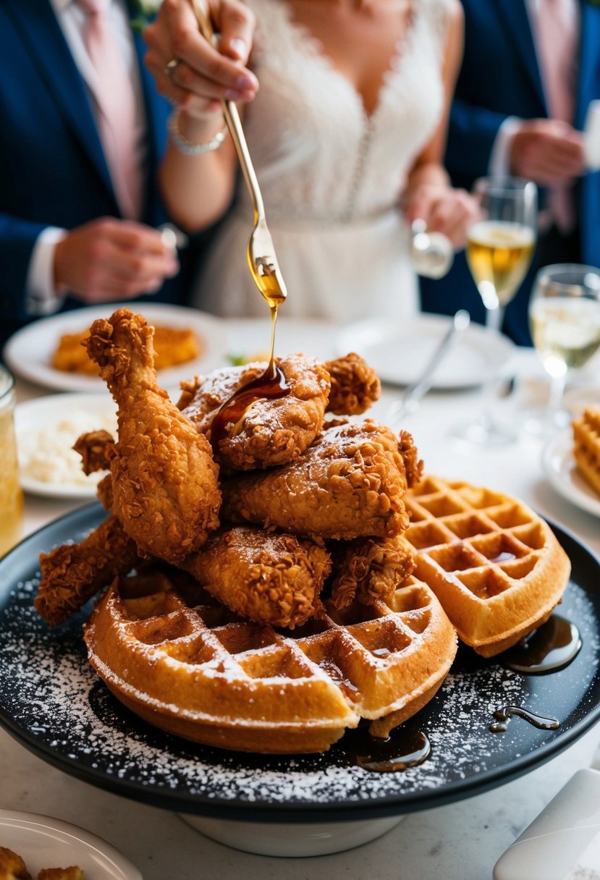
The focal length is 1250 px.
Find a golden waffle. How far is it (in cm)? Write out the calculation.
Position in the image: (266, 665)
Edge pixels: (90, 660), (449, 668)
Size in pixels = √((449 - 90)² + (668 - 660)²) = 359 px
Actual size ≈ 18.2 cm
Depth = focal length × actual size / size in pixels = 1250 × 18.2 / 359 = 63.4 cm
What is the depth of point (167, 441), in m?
0.639
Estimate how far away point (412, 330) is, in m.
1.152
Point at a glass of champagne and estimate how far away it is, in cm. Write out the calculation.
Position in the image: (500, 275)
Edge pixels: (481, 446), (507, 177)
Size in pixels = √((507 - 481)² + (446 - 177)²) = 270 px
Actual size ≈ 22.9 cm
Depth = focal length × actual size / size in pixels = 1250 × 22.9 / 270 = 106.0 cm
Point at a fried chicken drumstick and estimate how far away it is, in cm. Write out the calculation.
Position in the image: (153, 448)
Edge pixels: (114, 312), (184, 555)
Size in pixels = √((184 - 114)² + (555 - 312)²) = 253 px
Actual size ≈ 13.0 cm
Depth = focal length × actual size / size in pixels = 1250 × 13.0 / 253 = 64.2 cm
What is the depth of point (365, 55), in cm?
132.6
